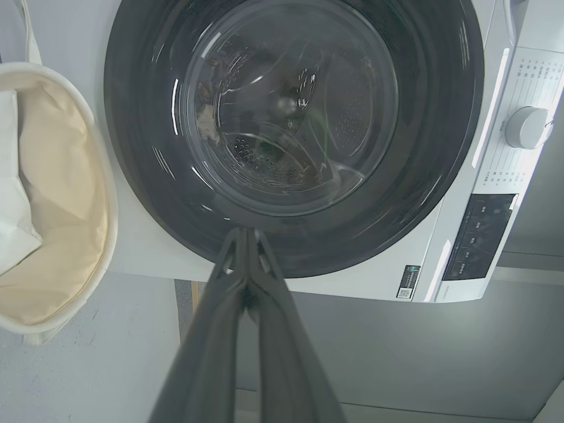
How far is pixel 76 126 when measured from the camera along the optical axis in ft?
1.10

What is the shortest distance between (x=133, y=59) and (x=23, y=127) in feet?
0.52

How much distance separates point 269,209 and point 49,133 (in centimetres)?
31.2

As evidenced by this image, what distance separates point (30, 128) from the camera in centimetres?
31.9

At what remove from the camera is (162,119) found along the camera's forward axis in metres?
0.38

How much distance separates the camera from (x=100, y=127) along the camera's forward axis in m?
0.37

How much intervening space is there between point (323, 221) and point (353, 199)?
0.05m

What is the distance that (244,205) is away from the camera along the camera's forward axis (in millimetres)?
440

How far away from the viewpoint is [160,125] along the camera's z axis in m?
0.38

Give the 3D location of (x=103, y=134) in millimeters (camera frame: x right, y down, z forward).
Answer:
(-246, -105, 371)

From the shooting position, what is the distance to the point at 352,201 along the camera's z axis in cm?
42.3

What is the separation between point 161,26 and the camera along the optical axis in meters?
0.33

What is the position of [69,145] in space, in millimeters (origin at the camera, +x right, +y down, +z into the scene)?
(-277, -86, 347)

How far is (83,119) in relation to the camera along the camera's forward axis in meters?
0.34

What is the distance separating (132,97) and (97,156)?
94 millimetres

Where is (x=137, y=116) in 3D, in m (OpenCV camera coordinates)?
(-0.195, -0.128, 0.368)

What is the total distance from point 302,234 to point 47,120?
368mm

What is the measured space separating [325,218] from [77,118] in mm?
357
